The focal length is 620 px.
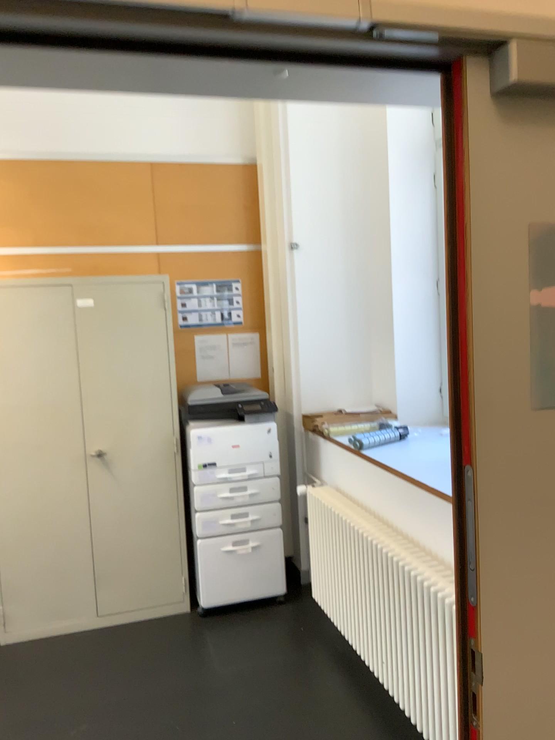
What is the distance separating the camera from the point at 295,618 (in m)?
3.32

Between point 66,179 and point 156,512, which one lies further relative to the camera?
point 66,179

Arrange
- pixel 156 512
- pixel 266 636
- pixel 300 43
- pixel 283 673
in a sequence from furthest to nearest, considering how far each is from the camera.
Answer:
pixel 156 512 > pixel 266 636 > pixel 283 673 > pixel 300 43

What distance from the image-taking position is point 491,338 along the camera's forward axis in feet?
3.21

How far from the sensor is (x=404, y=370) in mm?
3590

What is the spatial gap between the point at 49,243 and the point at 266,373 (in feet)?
5.03

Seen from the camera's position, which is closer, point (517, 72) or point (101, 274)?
point (517, 72)

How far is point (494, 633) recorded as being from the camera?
1.01 meters

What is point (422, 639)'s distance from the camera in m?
2.16

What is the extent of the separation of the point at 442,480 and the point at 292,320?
155 centimetres

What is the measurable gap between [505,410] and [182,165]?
3309mm

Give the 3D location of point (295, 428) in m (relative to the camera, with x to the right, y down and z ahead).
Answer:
(0.11, 0.39, 3.70)

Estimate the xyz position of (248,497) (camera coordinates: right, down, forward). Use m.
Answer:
(-0.15, 0.75, 3.45)

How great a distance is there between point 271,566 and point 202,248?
6.45ft

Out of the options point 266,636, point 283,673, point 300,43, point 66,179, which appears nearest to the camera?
point 300,43

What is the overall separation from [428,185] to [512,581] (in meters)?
2.91

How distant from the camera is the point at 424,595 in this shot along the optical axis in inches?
83.6

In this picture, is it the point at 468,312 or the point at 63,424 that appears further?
the point at 63,424

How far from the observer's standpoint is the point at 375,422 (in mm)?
3551

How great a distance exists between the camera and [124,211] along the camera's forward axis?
149 inches

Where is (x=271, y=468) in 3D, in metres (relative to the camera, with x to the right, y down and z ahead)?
(-0.03, 0.59, 3.48)

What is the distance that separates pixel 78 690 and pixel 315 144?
10.2 ft

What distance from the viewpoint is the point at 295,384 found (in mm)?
3777
